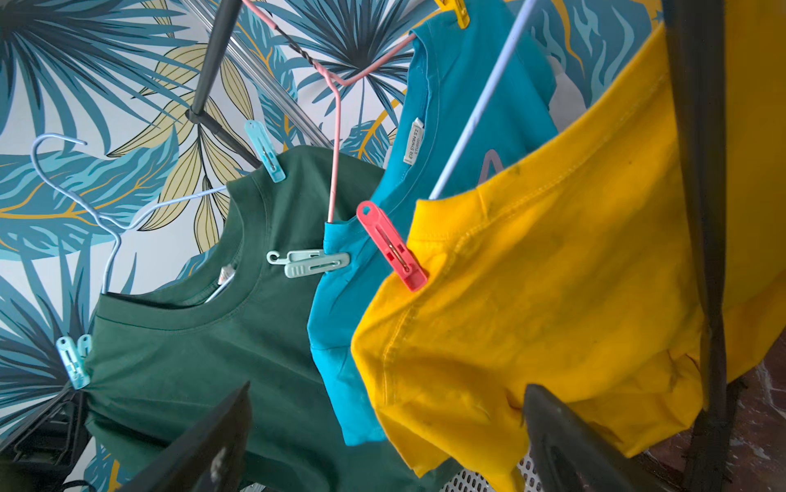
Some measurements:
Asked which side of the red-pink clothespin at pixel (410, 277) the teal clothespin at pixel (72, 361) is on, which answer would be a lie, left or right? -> right
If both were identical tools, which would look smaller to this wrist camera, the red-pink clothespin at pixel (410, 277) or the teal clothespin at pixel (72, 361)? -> the teal clothespin
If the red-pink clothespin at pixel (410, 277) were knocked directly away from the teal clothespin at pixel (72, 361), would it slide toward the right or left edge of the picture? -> right
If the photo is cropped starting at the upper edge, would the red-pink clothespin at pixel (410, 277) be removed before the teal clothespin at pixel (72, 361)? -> yes
